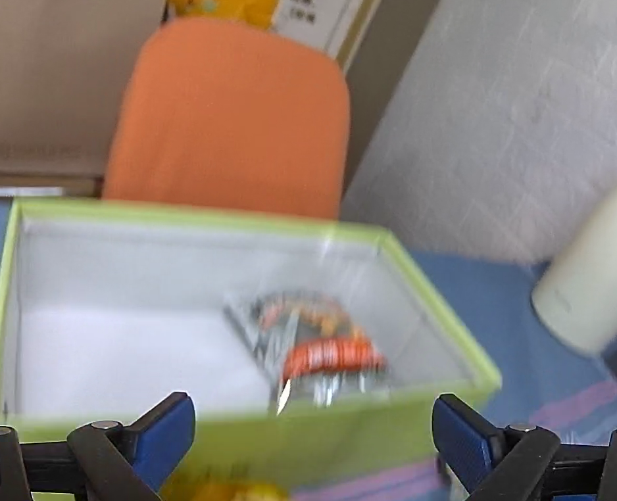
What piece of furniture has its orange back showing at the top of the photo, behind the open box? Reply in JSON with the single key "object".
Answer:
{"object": "chair"}
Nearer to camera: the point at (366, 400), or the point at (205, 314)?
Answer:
the point at (366, 400)
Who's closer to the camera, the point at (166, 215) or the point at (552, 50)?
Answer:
the point at (166, 215)
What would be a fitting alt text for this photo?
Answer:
A robot gripper reaches toward an open box holding a small clear packet, with a chair behind it.
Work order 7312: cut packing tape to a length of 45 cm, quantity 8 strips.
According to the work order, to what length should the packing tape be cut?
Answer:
45 cm
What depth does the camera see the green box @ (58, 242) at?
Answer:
0.283 meters
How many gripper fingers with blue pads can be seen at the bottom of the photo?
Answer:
Two gripper fingers with blue pads can be seen.
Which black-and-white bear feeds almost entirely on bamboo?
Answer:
The giant panda
